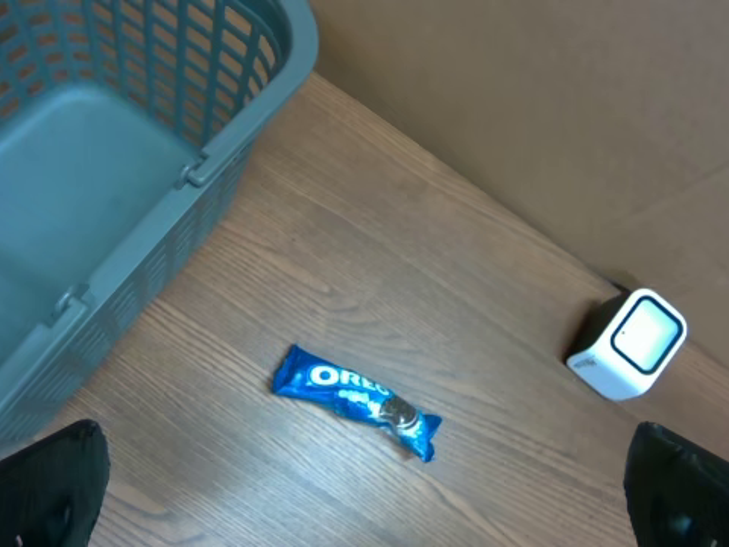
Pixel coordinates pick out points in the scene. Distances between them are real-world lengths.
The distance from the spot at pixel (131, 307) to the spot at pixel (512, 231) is 50.3 cm.
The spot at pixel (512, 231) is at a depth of 69.7 cm.
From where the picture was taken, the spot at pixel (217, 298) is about 54.5 cm away.
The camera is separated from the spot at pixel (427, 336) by 60.6 cm.
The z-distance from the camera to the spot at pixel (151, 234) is 28.4 cm.
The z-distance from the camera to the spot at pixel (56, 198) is 51.6 cm.
